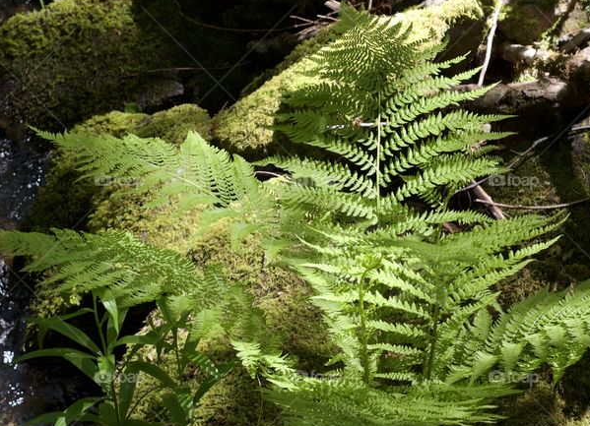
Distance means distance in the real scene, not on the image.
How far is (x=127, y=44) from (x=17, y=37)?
82 cm

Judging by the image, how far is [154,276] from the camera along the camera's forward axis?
216 cm

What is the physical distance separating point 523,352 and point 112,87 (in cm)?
364

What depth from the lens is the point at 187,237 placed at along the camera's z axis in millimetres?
3656

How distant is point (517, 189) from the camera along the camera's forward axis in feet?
11.6

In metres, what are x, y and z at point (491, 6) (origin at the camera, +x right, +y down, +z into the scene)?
(1.11, -1.16, 4.17)

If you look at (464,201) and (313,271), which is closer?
(313,271)

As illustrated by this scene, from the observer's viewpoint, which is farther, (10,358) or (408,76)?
(10,358)

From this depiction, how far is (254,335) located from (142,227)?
179 cm

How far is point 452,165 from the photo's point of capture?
227 cm

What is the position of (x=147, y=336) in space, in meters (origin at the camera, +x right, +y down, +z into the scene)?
(-0.52, 0.44, 2.60)

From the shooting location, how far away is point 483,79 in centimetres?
390

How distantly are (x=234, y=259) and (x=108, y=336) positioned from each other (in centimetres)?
84

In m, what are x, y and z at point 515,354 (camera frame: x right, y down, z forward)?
(0.59, 0.38, 1.98)

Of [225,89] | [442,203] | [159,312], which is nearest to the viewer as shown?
[442,203]

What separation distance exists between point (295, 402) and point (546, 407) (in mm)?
1243

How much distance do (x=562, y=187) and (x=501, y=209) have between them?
315 millimetres

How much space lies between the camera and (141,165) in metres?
2.23

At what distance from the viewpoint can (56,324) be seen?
9.01 feet

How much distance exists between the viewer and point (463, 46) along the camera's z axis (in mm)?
4118

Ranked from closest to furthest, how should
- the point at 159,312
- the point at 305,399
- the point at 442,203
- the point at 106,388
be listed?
1. the point at 305,399
2. the point at 442,203
3. the point at 106,388
4. the point at 159,312

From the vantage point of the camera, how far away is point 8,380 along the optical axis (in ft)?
12.9

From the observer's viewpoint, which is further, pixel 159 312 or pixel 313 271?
pixel 159 312
